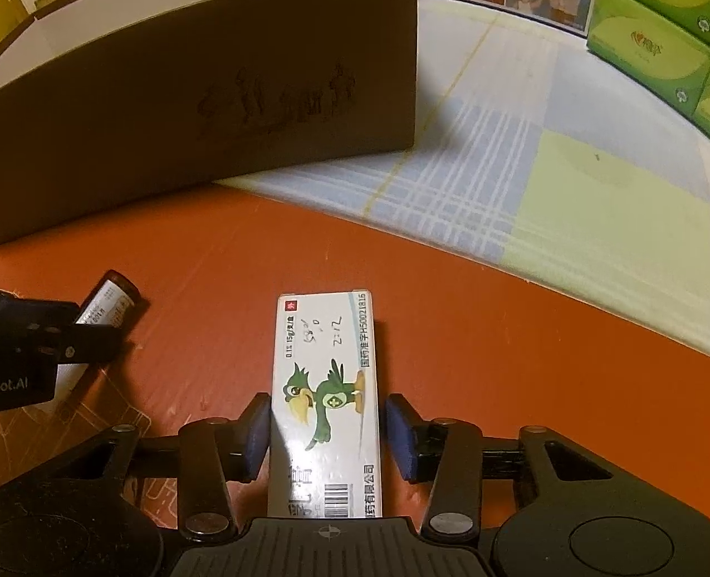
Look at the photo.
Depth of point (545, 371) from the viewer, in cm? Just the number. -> 17.4
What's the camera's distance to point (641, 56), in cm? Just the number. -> 27.9
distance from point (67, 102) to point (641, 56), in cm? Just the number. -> 45.7
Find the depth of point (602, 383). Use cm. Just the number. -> 16.8
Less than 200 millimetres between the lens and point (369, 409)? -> yes
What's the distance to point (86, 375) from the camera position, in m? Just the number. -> 0.184
